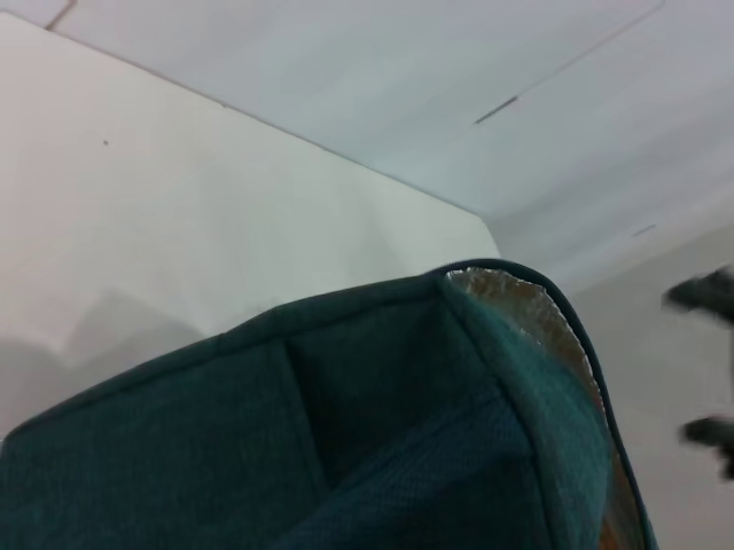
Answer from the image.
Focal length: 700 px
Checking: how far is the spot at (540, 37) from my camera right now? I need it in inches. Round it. Roughly 22 in.
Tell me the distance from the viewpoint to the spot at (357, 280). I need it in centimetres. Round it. It's roughly 56 cm from the lens.
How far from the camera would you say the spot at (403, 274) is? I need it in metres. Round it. Maybe 0.64 m.
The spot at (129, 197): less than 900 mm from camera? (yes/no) yes
